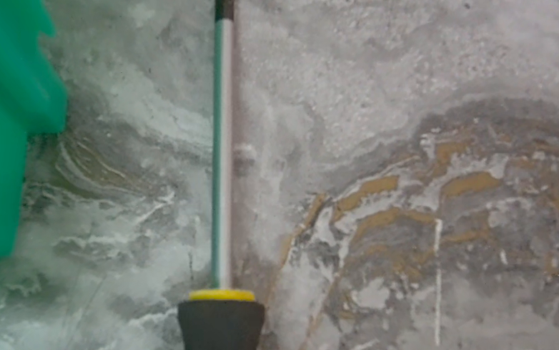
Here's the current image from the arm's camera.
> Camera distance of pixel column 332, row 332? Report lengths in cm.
In this image, the depth of pixel column 332, row 332 is roughly 11.0 cm.
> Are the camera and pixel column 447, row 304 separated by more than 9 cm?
yes
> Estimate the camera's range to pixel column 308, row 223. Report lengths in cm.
The camera sees pixel column 308, row 223 at a depth of 11.6 cm.
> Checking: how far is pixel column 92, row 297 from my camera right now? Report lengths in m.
Relative to the camera, pixel column 92, row 297 sits at a depth of 0.105 m.
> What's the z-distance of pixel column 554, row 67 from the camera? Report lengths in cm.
Seen from the camera, pixel column 554, row 67 lies at a depth of 13.4 cm.
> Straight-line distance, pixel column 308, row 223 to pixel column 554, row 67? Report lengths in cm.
The actual distance between pixel column 308, row 223 and pixel column 554, row 67 is close to 7.5 cm.
